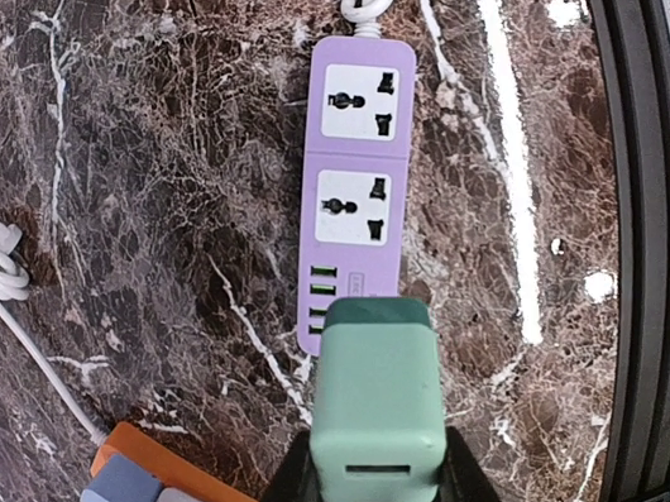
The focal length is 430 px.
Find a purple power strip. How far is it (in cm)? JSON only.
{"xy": [357, 199], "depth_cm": 20.1}
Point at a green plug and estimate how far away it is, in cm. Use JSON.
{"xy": [377, 401], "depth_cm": 8.0}
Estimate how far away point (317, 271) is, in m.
0.207
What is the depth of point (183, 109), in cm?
22.3
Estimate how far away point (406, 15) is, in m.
0.215
